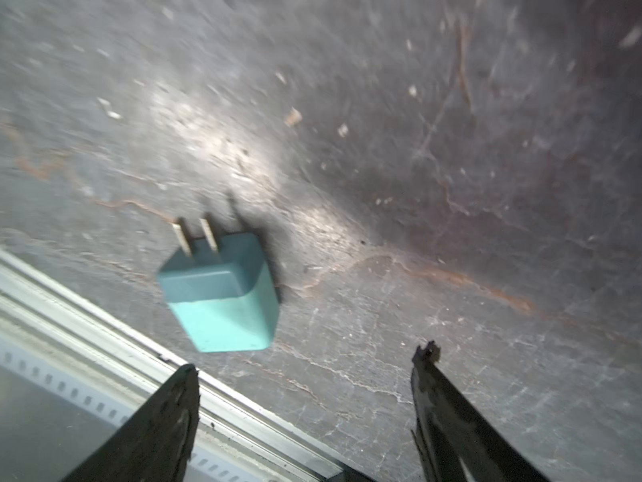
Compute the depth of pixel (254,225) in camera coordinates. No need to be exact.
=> 12 cm.
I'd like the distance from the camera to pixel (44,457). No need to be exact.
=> 27 cm.
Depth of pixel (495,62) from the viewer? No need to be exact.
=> 9 cm.
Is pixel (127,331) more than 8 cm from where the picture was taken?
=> Yes.
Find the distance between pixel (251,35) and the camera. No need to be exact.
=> 9 cm.
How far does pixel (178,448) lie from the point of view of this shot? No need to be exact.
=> 8 cm.
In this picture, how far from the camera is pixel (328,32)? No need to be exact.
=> 9 cm.
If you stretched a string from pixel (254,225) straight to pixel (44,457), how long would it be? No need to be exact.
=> 38 cm.
